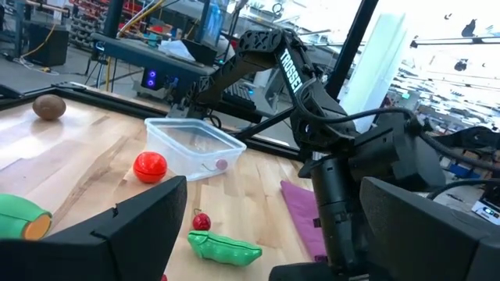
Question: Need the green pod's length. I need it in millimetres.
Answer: approximately 91 mm

